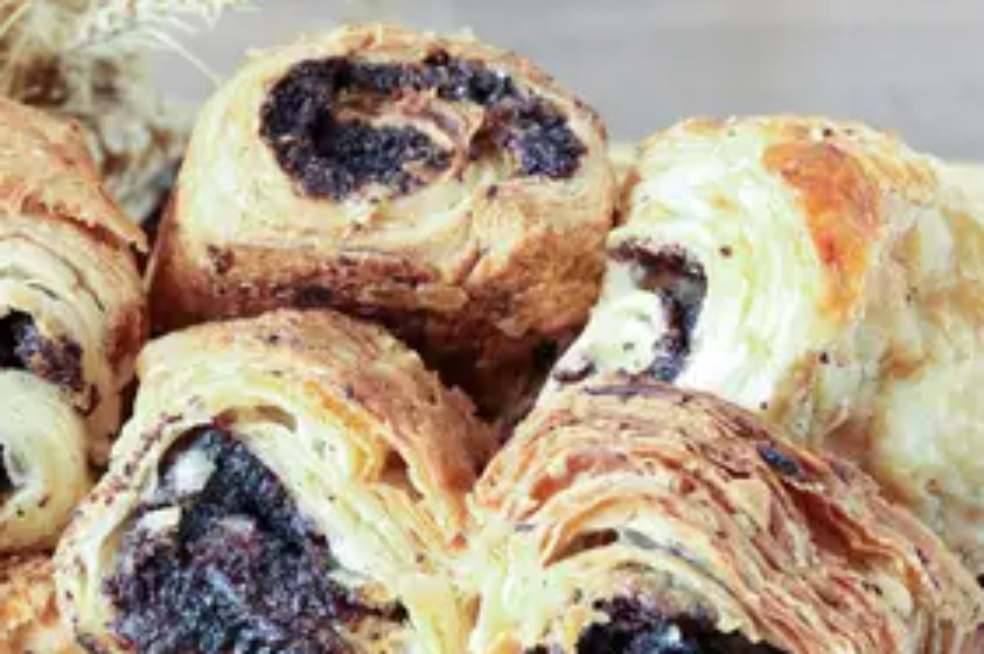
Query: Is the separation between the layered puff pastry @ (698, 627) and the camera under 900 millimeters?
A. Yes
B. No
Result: A. Yes
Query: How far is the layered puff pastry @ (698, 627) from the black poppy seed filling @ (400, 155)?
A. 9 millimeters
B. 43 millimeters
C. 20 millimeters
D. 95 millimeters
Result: D. 95 millimeters
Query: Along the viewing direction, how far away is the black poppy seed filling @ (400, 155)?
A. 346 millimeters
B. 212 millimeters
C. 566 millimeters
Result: C. 566 millimeters
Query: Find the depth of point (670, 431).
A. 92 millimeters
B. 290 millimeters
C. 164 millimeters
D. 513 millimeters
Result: D. 513 millimeters
